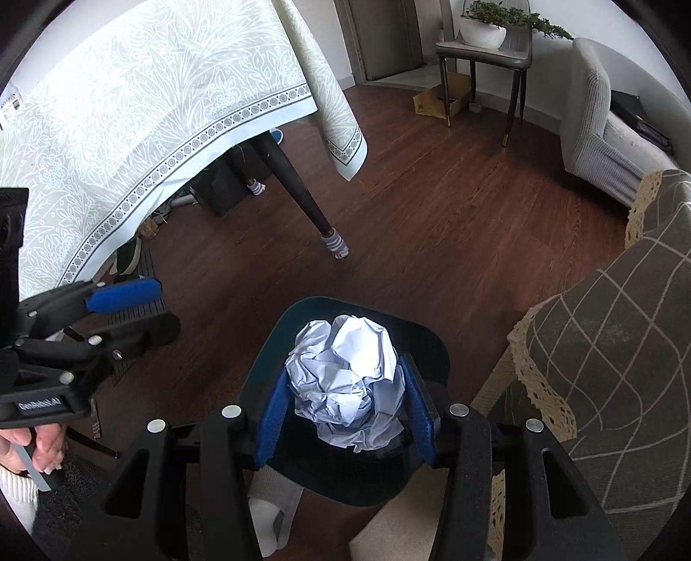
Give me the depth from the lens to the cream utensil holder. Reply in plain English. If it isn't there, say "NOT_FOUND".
NOT_FOUND
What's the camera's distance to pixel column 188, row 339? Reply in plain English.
Around 718 mm.
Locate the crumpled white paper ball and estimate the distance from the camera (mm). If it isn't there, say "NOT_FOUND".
column 350, row 380, 93 mm
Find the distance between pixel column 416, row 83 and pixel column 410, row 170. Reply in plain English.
Just about 1256 mm.
